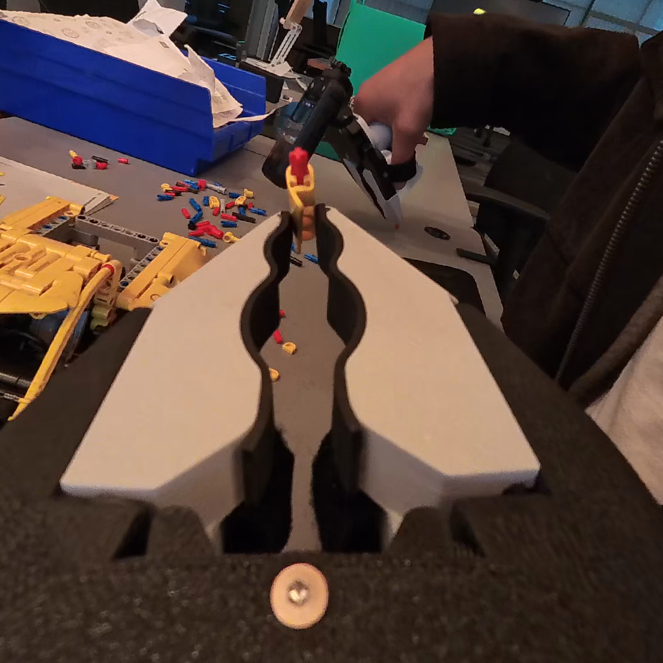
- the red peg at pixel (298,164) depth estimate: 0.128 m
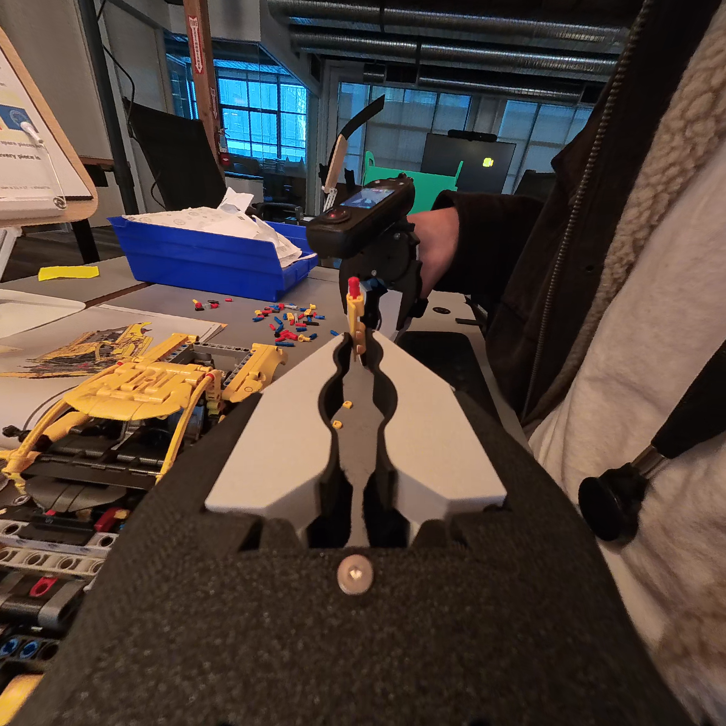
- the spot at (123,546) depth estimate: 0.057 m
